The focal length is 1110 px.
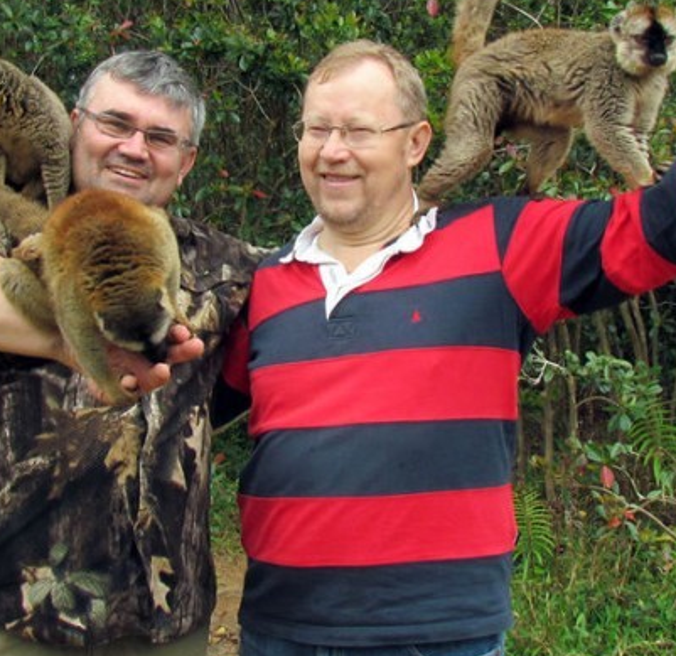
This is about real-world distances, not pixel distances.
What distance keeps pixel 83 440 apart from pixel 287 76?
158 inches

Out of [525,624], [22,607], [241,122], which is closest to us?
[22,607]

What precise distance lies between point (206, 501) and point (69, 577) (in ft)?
1.38

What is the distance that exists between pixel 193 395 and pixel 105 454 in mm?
270

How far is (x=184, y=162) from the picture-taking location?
8.98ft

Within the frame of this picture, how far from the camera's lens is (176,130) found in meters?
2.63

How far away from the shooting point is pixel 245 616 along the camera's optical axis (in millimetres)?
2575

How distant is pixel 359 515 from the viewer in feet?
7.69

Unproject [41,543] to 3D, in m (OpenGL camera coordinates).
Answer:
(-0.65, -0.47, -2.38)

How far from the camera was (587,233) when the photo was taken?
7.84 feet

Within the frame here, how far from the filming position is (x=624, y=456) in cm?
647

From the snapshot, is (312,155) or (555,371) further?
(555,371)

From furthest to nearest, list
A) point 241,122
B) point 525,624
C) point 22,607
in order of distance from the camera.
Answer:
point 241,122 > point 525,624 > point 22,607

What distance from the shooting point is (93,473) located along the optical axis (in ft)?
7.94

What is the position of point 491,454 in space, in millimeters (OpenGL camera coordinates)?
(333, -276, -2419)

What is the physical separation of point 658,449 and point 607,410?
2.64 feet

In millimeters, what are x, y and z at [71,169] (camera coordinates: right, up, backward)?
(-775, 459, -3227)

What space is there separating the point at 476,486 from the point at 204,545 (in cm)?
70

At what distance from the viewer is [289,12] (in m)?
6.22

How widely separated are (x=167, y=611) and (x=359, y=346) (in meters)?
0.74

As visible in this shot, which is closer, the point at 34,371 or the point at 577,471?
the point at 34,371

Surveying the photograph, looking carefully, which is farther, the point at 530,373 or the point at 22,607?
the point at 530,373

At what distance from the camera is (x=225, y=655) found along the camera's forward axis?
6.05 metres
